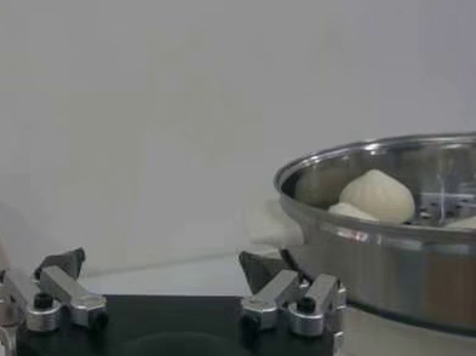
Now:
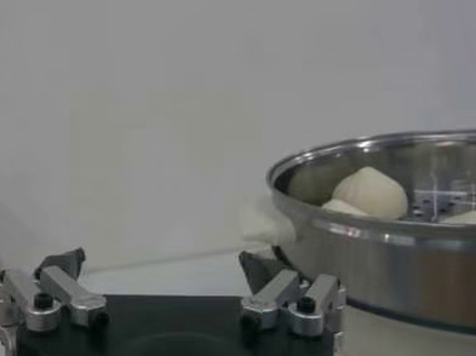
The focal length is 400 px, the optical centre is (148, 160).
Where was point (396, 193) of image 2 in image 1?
[403, 195]
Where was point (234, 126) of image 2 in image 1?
[240, 129]
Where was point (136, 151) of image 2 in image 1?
[143, 154]
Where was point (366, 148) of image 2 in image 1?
[373, 151]
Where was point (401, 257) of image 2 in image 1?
[407, 261]
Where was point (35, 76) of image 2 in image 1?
[43, 80]
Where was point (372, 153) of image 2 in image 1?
[379, 155]
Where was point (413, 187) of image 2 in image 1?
[420, 189]
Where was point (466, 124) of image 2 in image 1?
[474, 125]
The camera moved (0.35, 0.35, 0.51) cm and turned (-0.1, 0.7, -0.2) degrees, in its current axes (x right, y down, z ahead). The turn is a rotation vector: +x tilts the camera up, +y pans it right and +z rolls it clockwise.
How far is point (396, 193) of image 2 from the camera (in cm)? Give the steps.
Same point in image 1: (403, 195)
Lens distortion: small
Corrected for the turn = (403, 195) rotated by (0.1, -0.7, 0.2) degrees = (396, 195)
Disparity in y = 195 - 193 = 2 px, too small to triangulate
Depth by eye: about 42.3 cm
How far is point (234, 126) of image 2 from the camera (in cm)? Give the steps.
Same point in image 1: (240, 129)
Lens distortion: small
Corrected for the turn = (240, 129) rotated by (0.1, -0.7, 0.2) degrees = (235, 129)
Disparity in y = 129 - 126 = 3 px, too small to triangulate
Depth by eye: about 67.9 cm
